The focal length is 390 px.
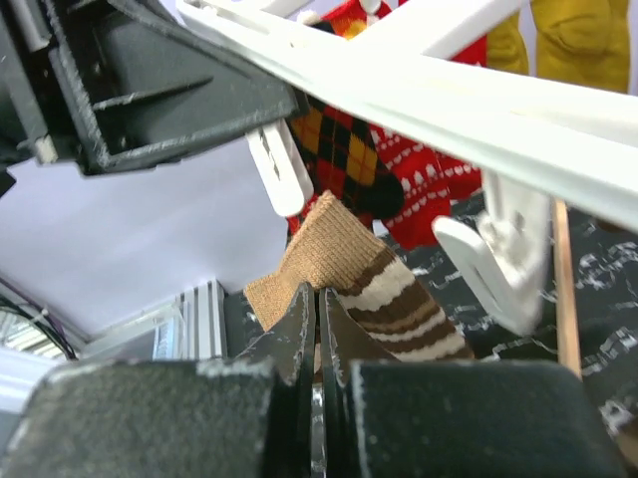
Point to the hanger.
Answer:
[478, 90]

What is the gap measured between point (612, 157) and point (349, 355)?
7.2 cm

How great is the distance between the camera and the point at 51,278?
0.675 metres

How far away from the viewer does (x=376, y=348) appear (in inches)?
3.43

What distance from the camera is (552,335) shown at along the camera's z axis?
1.585 feet

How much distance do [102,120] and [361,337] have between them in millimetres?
136

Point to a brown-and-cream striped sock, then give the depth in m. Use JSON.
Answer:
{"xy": [369, 289], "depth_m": 0.147}

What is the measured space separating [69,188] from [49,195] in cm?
3.1

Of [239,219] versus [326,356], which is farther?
[239,219]

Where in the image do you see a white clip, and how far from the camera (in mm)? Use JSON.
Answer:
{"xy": [281, 169], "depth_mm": 166}

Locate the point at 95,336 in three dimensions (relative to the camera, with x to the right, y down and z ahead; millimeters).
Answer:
(-451, 184, 766)

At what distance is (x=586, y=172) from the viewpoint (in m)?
0.086

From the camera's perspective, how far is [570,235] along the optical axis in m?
0.579

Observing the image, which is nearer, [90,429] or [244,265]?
[90,429]

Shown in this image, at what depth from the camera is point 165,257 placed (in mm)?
704

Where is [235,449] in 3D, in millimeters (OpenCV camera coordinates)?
(-7, 16, 30)

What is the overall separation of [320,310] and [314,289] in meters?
0.022

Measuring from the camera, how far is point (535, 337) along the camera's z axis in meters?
0.488

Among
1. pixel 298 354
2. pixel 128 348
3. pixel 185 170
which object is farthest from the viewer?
pixel 128 348

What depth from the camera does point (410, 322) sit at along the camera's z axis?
156mm
